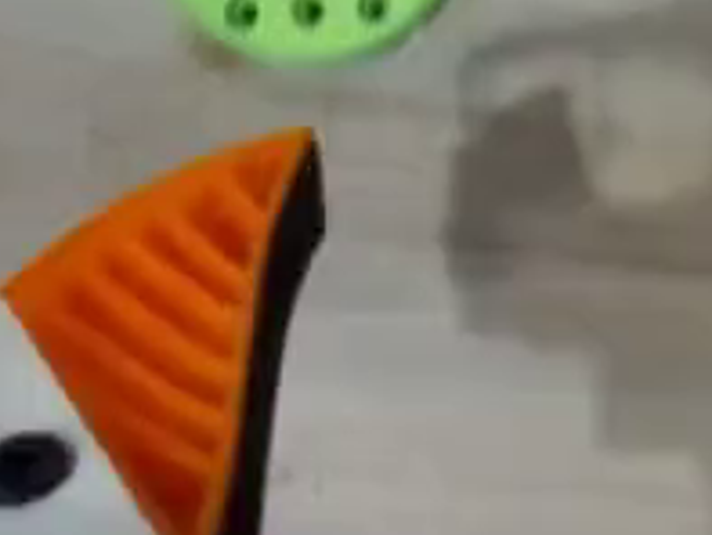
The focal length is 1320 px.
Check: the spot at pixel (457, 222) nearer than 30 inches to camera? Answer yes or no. yes
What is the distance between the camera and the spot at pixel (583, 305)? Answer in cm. Depth: 40.0 centimeters.
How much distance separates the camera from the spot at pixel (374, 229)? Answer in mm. Somewhere near 410 millimeters.
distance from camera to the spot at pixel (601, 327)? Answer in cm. It's about 40.0 centimeters away.
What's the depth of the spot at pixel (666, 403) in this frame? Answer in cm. I'd say 39.8 centimeters.
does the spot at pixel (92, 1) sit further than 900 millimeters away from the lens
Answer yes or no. no
